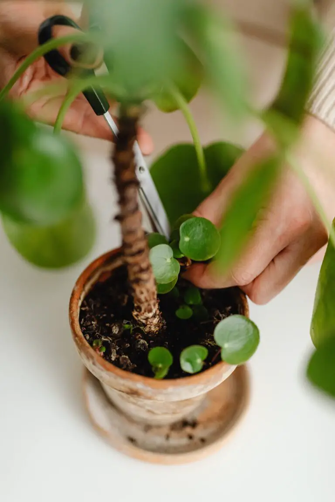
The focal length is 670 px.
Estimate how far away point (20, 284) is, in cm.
59.9
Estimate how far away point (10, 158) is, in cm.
28.6
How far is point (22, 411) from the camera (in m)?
0.51
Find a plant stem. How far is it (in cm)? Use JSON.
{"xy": [135, 224], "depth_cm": 36.1}
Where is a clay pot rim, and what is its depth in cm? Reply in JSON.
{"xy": [111, 366], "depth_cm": 40.9}
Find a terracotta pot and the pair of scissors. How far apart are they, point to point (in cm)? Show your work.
Terracotta pot: pixel (132, 384), depth ≈ 40.7 cm
Pair of scissors: pixel (103, 110), depth ≈ 40.1 cm
Difference across the image ≈ 16.7 cm
Depth difference = 40.7 - 40.1 = 0.6 cm
Distance = √(difference across the image² + depth difference²) = √(16.7² + 0.6²) = 16.7 cm
